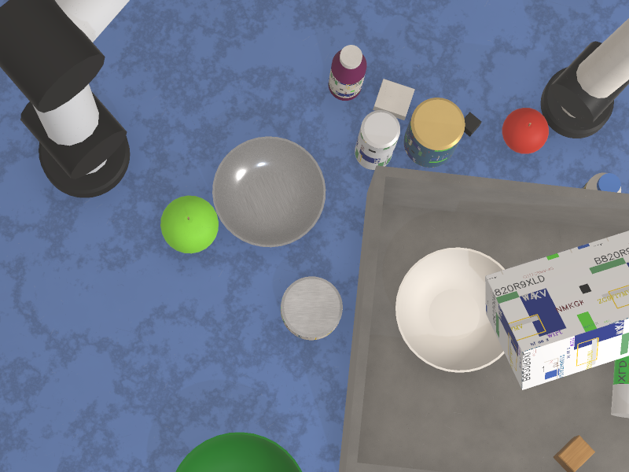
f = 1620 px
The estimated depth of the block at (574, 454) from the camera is 2.19 meters.
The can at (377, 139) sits 2.17 meters from the camera.
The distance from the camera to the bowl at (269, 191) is 2.28 meters.
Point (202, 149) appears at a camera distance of 2.29 meters.
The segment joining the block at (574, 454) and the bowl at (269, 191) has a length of 0.55 meters.
